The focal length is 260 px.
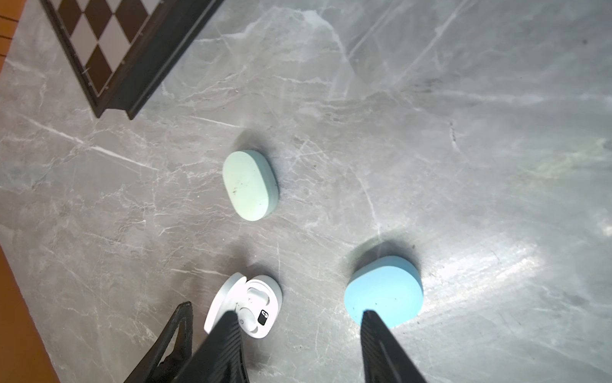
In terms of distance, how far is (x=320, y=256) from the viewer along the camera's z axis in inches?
9.25

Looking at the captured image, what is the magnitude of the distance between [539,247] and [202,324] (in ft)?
1.079

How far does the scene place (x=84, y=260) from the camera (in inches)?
15.55

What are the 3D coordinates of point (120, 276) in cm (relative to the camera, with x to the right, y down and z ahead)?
(-26.2, 11.1, 36.3)

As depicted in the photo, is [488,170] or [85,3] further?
[85,3]

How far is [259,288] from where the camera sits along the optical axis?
0.244 m

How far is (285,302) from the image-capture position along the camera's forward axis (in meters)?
0.259

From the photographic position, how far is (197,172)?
274 mm

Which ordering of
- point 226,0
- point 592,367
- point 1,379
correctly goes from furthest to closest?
1. point 1,379
2. point 226,0
3. point 592,367

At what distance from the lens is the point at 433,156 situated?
18.5 cm

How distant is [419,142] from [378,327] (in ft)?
0.458

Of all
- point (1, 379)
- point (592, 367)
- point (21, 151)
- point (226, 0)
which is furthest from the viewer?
point (1, 379)

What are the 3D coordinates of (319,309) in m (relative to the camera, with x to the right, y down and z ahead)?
(0.012, 0.102, 0.245)

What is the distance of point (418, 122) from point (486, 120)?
4.1 centimetres

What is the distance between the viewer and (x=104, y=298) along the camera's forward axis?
0.390 metres

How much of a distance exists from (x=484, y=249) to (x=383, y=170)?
0.278 feet

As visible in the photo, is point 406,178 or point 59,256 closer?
point 406,178

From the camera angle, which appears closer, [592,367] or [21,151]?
[592,367]

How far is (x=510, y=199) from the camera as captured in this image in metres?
0.173

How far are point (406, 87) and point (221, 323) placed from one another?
17.8 centimetres

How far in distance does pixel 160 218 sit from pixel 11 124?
1.214 ft

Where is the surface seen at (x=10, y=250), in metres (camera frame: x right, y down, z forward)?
(-0.588, 0.110, 0.502)

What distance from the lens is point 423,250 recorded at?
0.656ft
